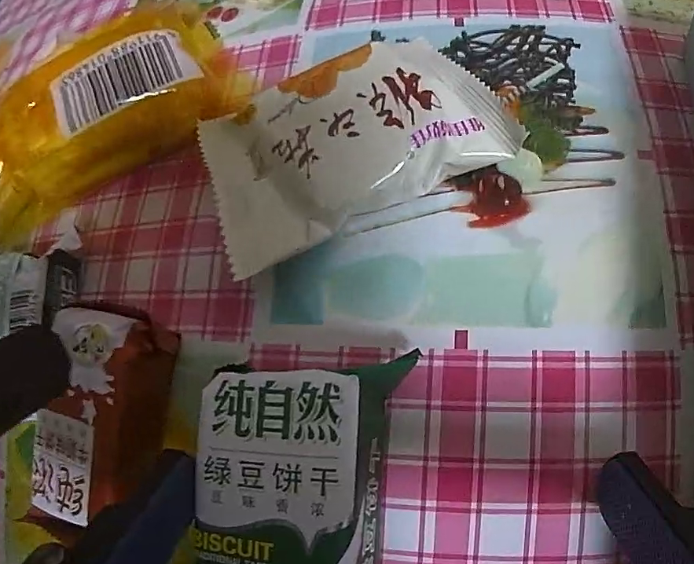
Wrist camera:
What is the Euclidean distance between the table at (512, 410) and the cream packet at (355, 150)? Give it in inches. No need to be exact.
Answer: 3 in.
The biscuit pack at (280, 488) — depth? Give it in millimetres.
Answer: 96 mm.
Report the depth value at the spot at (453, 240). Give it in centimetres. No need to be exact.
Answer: 13 cm.
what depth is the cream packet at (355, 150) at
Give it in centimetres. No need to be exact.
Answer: 13 cm.
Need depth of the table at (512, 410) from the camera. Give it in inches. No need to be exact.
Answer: 4 in.
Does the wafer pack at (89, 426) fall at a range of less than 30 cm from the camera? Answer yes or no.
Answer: Yes.
